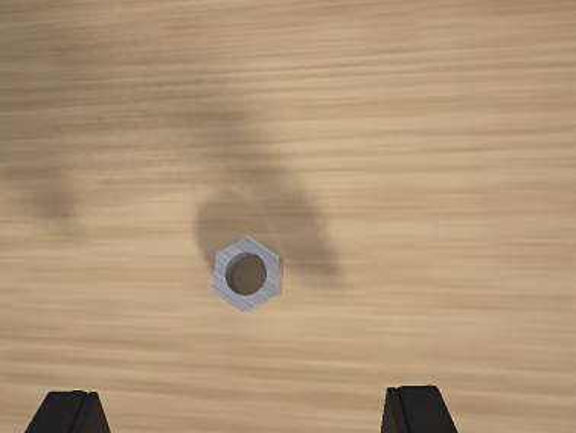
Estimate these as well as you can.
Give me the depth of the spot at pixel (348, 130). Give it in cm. 14.6cm
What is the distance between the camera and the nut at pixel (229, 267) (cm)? 13.5cm
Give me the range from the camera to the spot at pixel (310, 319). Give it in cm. 13.6cm
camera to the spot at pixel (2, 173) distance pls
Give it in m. 0.162m
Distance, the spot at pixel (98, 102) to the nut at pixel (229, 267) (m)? 0.083m
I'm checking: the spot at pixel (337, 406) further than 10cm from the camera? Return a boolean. true
